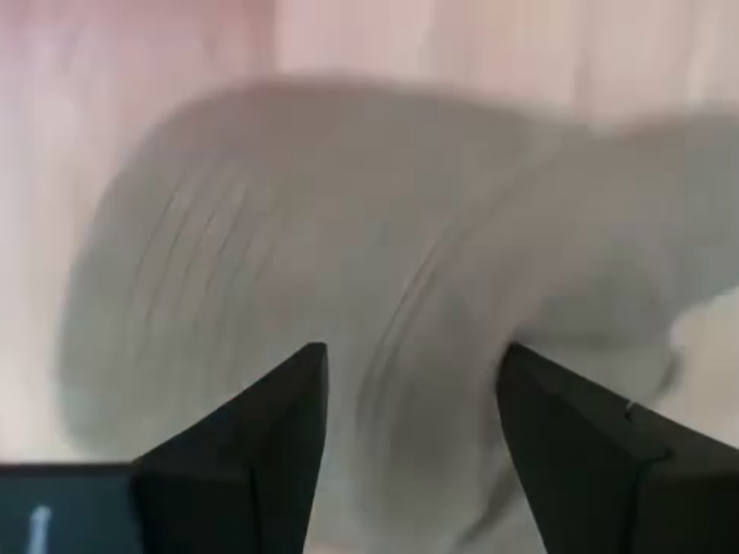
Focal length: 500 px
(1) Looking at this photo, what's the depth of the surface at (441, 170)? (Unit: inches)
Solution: ~6.0 in
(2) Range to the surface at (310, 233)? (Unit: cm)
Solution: ~15.1 cm
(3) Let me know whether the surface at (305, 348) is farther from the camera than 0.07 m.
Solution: yes
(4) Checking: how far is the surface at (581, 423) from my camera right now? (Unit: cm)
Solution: ~7.1 cm
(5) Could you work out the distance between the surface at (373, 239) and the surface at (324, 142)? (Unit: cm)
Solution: ~3.2 cm
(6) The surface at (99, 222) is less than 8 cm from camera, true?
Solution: no
